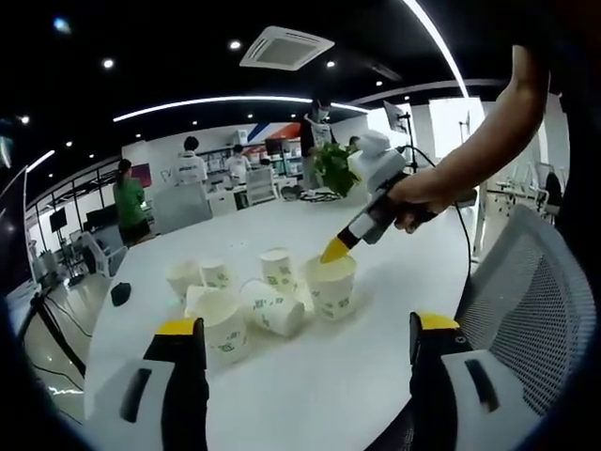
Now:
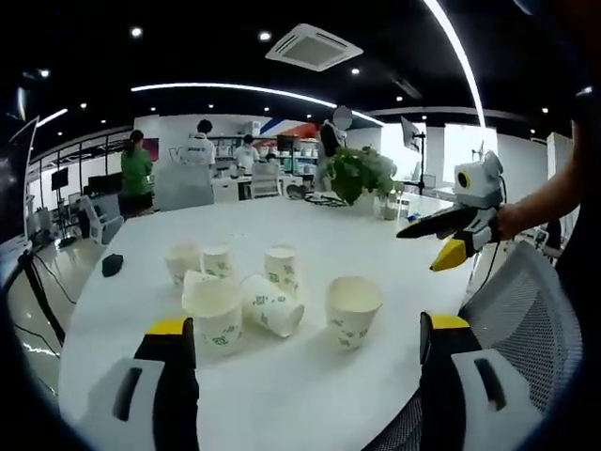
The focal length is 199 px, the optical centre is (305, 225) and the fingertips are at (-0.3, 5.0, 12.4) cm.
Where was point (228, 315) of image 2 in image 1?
[229, 321]
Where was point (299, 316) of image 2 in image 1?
[299, 314]
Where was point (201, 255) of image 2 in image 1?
[200, 269]
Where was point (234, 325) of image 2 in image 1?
[236, 331]
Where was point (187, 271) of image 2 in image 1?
[188, 286]
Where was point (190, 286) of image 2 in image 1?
[192, 300]
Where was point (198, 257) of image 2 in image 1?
[198, 273]
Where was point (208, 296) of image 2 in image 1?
[209, 307]
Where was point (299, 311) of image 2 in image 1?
[298, 309]
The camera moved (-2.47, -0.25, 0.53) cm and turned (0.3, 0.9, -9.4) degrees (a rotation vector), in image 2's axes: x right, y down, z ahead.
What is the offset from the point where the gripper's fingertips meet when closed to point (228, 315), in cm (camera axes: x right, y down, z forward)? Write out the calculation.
In image 1: (229, 321)
Lens distortion: too large to triangulate
Depth ≈ 18.5 cm
Right of the camera ≈ -8.2 cm
Down from the camera ≈ 9.6 cm
From the fingertips = (right, down, depth) - fingertips = (-8.2, 9.6, 18.5) - (-0.3, 5.0, 12.4) = (-7.9, 4.6, 6.1) cm
Between the fingers? no
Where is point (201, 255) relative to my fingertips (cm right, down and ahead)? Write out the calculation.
In image 1: (200, 269)
Lens distortion: too large to triangulate
Depth ≈ 31.3 cm
Right of the camera ≈ -18.3 cm
Down from the camera ≈ 5.3 cm
From the fingertips = (right, down, depth) - fingertips = (-18.3, 5.3, 31.3) - (-0.3, 5.0, 12.4) = (-18.0, 0.3, 18.9) cm
Between the fingers? no
